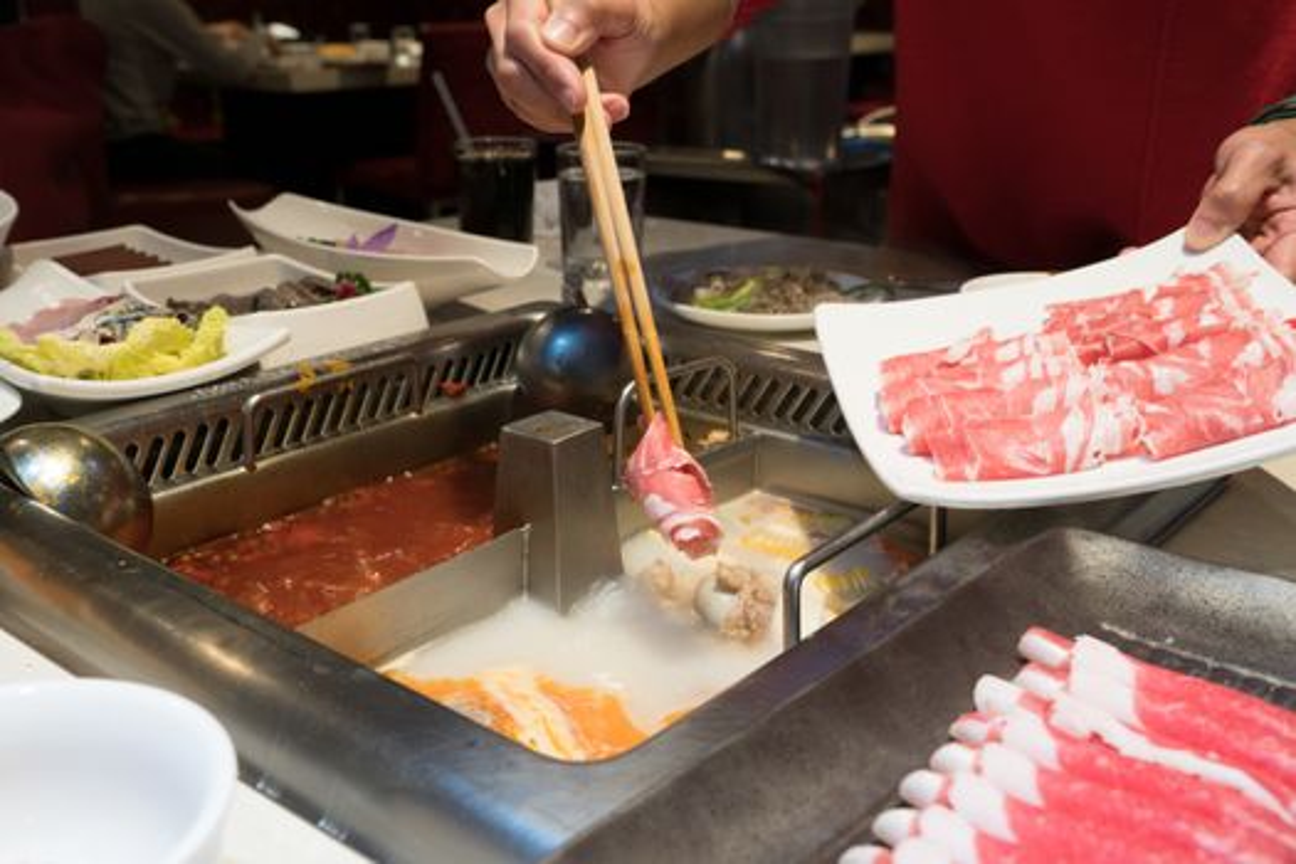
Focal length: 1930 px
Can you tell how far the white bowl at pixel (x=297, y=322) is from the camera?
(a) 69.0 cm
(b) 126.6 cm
b
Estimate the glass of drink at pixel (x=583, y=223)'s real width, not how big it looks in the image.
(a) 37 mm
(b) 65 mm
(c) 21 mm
b
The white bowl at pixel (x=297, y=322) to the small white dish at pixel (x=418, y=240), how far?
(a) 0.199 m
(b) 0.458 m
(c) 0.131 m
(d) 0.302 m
d
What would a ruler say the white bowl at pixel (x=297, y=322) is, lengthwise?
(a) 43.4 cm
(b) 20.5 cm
b
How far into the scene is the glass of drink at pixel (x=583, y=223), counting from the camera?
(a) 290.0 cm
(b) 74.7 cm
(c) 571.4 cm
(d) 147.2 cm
d
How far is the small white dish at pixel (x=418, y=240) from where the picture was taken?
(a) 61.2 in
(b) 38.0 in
a
